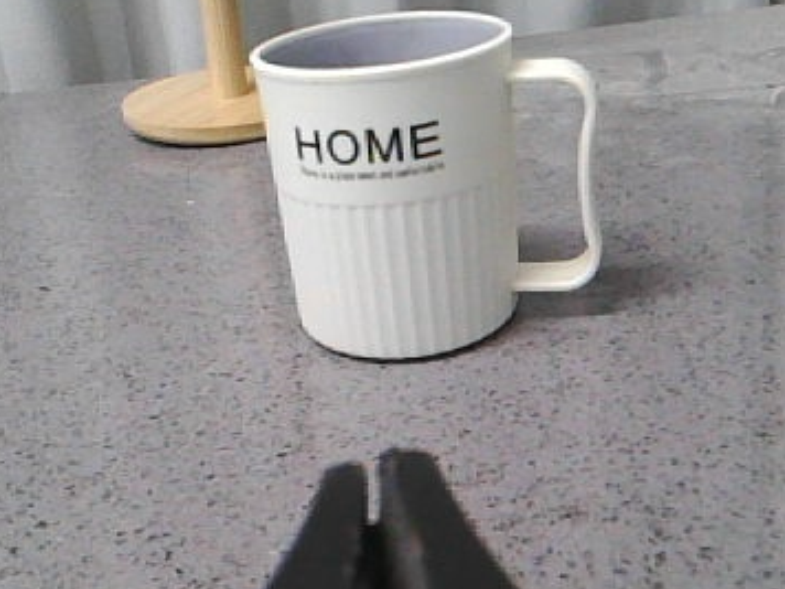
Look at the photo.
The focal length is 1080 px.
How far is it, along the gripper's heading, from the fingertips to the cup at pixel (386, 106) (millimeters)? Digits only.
182
